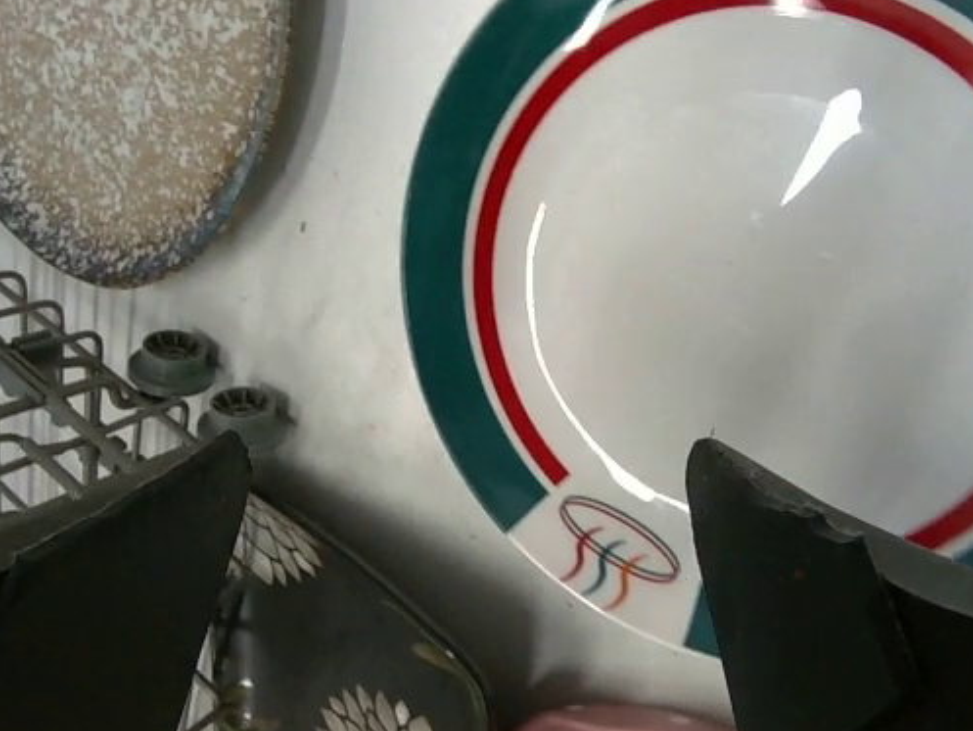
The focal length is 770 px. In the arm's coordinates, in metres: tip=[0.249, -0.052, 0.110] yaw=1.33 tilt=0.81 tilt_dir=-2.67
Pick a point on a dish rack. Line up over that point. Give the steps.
Dish rack: pixel (2, 414)
Spot straight below the gripper: (659, 351)
Gap right in the image ≈ -0.209 m
Gap up in the image ≈ -0.038 m
Image right, in the arm's axes = (cos(yaw), sin(yaw)) = (cos(1.33), sin(1.33)) = (0.238, 0.971)
Image up, in the arm's axes = (-sin(yaw), cos(yaw)) = (-0.971, 0.238)
Move = gap right * image right + gap up * image up = -0.209 * (0.238, 0.971) + (-0.038) * (-0.971, 0.238) = (-0.013, -0.212) m
Target = tip + move = (0.249, -0.052) + (-0.013, -0.212) = (0.236, -0.264) m
Distance to move = sqrt((-0.013)^2 + (-0.212)^2) = 0.212 m
Lined up already (within 0.02 m)? 0.212 >= 0.02, so no
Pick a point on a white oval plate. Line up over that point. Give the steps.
White oval plate: pixel (768, 175)
Spot straight below the gripper: (659, 351)
Gap right in the image ≈ 0.025 m
Gap up in the image ≈ 0.050 m
Image right, in the arm's axes = (cos(yaw), sin(yaw)) = (cos(1.33), sin(1.33)) = (0.238, 0.971)
Image up, in the arm's axes = (-sin(yaw), cos(yaw)) = (-0.971, 0.238)
Move = gap right * image right + gap up * image up = 0.025 * (0.238, 0.971) + 0.050 * (-0.971, 0.238) = (-0.043, 0.036) m
Target = tip + move = (0.249, -0.052) + (-0.043, 0.036) = (0.206, -0.016) m
Distance to move = sqrt((-0.043)^2 + 0.036^2) = 0.056 m
Lined up already (within 0.02 m)? 0.056 >= 0.02, so no
